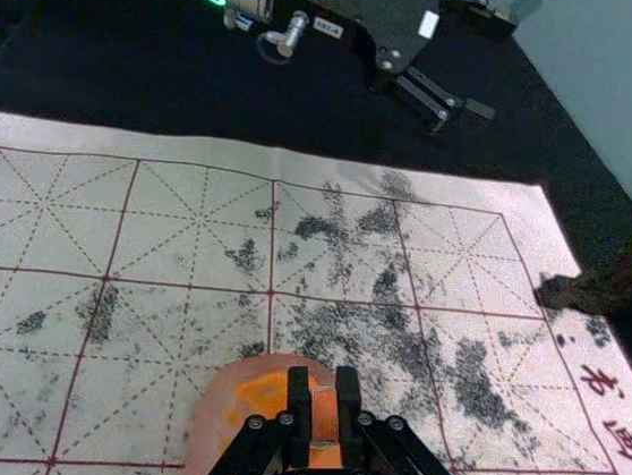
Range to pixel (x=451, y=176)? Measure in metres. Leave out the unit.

0.398

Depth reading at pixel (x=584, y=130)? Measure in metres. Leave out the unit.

0.505

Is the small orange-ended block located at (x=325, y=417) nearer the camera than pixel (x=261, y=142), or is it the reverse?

small orange-ended block located at (x=325, y=417)

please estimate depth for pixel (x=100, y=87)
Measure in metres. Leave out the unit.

0.364

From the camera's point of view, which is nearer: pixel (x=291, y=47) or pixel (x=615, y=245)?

pixel (x=291, y=47)

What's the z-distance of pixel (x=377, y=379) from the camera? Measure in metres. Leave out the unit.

0.260

